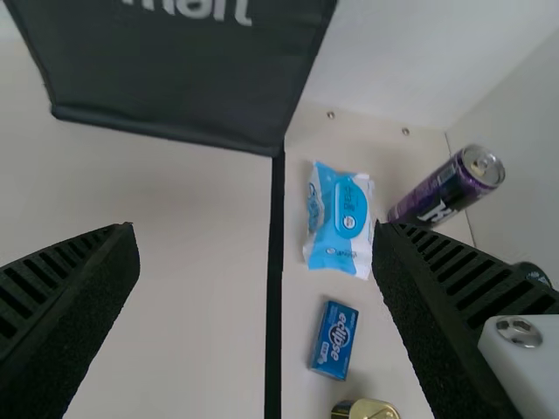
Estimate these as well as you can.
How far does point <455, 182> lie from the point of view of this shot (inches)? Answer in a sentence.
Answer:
Point <455, 182> is at a depth of 15.0 inches.
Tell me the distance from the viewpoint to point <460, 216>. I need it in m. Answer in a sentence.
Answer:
Relative to the camera, point <460, 216> sits at a depth of 0.547 metres.
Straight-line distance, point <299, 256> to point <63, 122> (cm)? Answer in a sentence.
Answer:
Point <299, 256> and point <63, 122> sit about 34.2 centimetres from each other.
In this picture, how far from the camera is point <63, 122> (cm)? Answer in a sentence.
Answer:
Relative to the camera, point <63, 122> sits at a depth of 42.8 centimetres.
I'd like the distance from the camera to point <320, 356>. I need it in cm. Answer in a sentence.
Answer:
From where the picture was taken, point <320, 356> is about 37.0 centimetres away.
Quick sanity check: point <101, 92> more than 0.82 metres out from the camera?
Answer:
no
